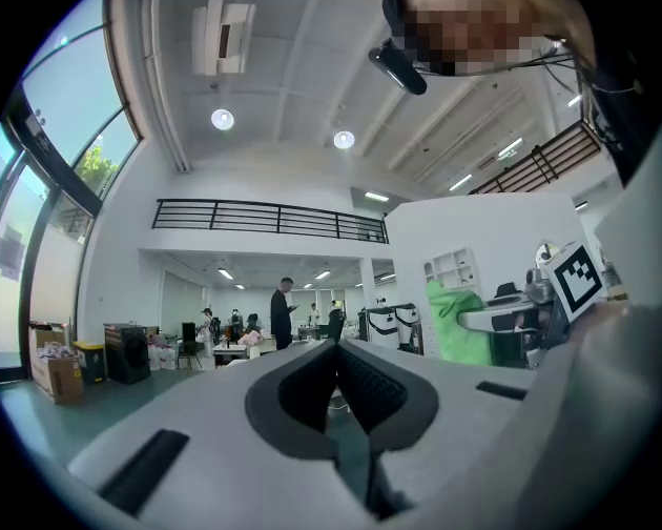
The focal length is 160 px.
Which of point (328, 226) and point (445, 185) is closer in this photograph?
point (328, 226)

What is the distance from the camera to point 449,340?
0.185 metres

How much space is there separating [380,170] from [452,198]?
362.2 cm

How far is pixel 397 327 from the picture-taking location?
304.9 centimetres

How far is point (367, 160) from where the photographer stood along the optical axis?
5.207 m

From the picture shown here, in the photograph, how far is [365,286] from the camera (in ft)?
12.370

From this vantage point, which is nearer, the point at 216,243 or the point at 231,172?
the point at 216,243

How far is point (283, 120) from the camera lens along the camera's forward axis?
341.0 centimetres

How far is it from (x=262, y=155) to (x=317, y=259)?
3.368 meters

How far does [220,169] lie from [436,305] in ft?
16.363

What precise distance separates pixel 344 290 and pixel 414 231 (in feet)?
15.451

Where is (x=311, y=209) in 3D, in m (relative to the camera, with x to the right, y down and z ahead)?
(-0.484, -1.376, 3.806)

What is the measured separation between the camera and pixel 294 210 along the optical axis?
3735 mm

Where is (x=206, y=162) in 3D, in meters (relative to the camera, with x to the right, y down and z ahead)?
(-3.260, -2.682, 3.081)

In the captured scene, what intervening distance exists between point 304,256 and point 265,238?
0.900m

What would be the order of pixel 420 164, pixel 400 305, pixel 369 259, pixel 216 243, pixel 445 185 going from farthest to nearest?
1. pixel 445 185
2. pixel 420 164
3. pixel 369 259
4. pixel 400 305
5. pixel 216 243

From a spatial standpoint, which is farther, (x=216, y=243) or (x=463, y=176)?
(x=463, y=176)

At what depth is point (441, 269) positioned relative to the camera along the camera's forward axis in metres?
2.683

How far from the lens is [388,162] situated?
5.305m

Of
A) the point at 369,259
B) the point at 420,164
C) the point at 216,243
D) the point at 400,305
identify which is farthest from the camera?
the point at 420,164

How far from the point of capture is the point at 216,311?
5.571m

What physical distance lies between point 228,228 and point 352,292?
601.0cm

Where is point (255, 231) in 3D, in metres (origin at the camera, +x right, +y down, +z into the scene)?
(-1.554, -0.685, 3.068)
